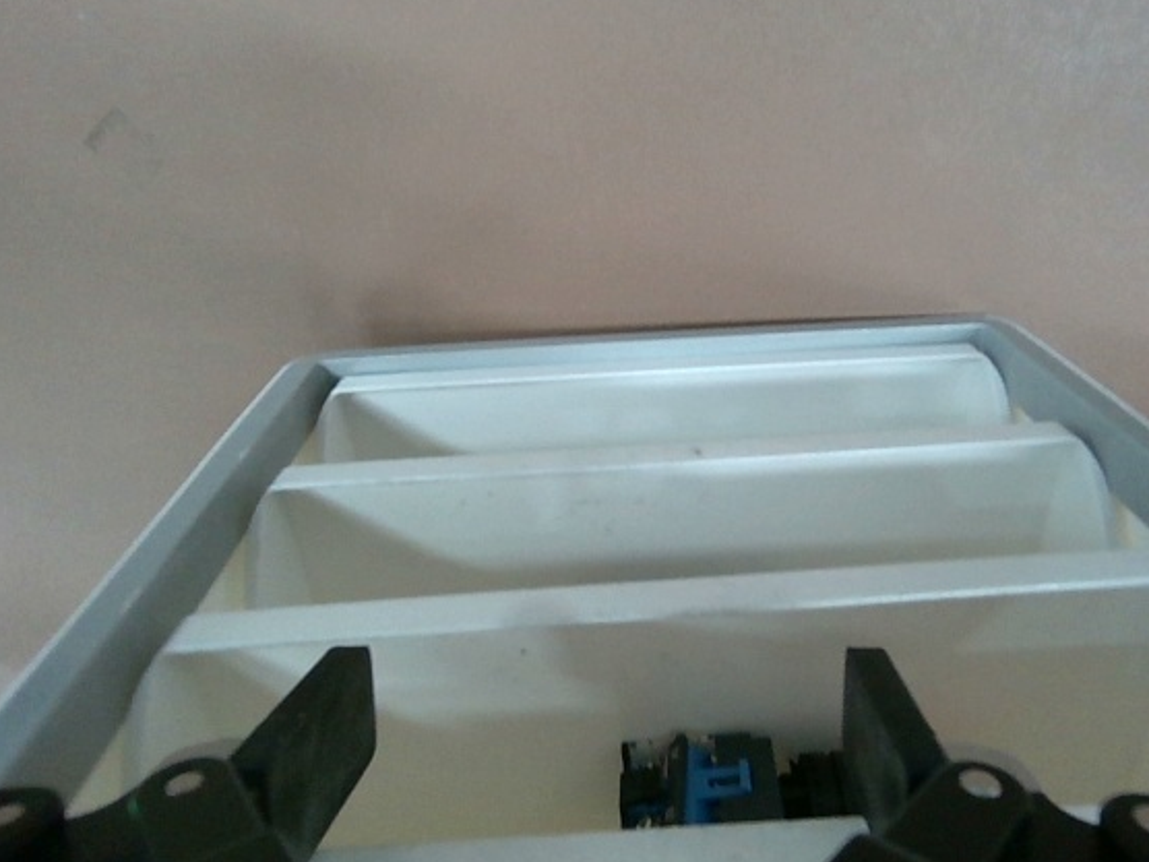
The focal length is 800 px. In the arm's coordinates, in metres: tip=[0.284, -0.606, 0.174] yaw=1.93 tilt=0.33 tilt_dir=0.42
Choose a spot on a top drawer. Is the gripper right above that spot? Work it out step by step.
Top drawer: at (592, 683)
Spot straight below the gripper: (612, 621)
Error right in the image ≈ -0.006 m
Error up in the image ≈ -0.021 m
Image right, in the arm's axes = (cos(yaw), sin(yaw)) = (cos(1.93), sin(1.93)) = (-0.352, 0.936)
Image up, in the arm's axes = (-sin(yaw), cos(yaw)) = (-0.936, -0.352)
Move = error right · image right + error up · image up = -0.006 · (-0.352, 0.936) + (-0.021) · (-0.936, -0.352) = (0.022, 0.002) m
New position = tip + move = (0.284, -0.606) + (0.022, 0.002) = (0.306, -0.604) m
Distance to move = √(0.022² + 0.002²) = 0.022 m
Lined up (within 0.02 m)? 0.022 ≥ 0.02, so no
